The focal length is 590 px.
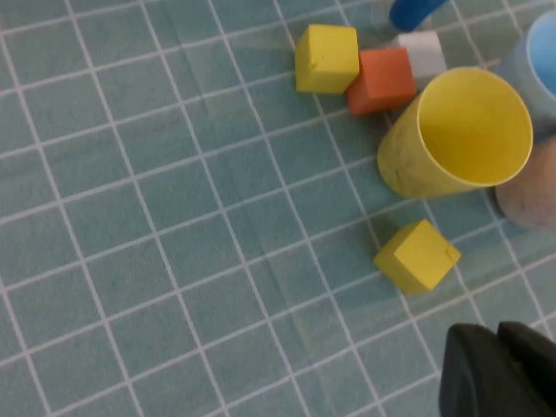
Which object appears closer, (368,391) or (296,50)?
(368,391)

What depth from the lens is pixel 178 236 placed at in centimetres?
38.8

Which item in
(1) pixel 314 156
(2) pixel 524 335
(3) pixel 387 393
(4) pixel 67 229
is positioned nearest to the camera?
(2) pixel 524 335

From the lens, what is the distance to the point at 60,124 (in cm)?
38.8

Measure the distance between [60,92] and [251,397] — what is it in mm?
236

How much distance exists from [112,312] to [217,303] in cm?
6.7

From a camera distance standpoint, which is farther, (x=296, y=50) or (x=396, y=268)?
(x=296, y=50)

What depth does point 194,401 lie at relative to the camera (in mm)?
367

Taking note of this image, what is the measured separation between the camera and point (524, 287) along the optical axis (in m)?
0.44

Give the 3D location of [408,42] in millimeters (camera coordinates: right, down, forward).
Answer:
(94, -120, 432)

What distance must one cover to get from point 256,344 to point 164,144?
14.8 cm

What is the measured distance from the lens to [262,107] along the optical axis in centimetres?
42.5

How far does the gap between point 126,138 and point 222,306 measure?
0.13 meters

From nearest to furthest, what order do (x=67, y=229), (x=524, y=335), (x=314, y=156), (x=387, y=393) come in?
(x=524, y=335) → (x=67, y=229) → (x=387, y=393) → (x=314, y=156)

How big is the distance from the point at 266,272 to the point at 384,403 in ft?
0.39

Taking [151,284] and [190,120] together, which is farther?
[190,120]

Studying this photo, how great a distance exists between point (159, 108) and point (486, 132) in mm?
221

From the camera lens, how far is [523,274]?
0.44 metres

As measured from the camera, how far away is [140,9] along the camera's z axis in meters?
0.42

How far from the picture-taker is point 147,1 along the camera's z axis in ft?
1.40

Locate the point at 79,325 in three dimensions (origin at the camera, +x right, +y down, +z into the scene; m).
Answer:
(-0.122, 0.072, 0.361)

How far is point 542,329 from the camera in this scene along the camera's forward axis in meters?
0.44

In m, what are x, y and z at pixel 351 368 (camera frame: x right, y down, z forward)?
(0.049, 0.107, 0.396)
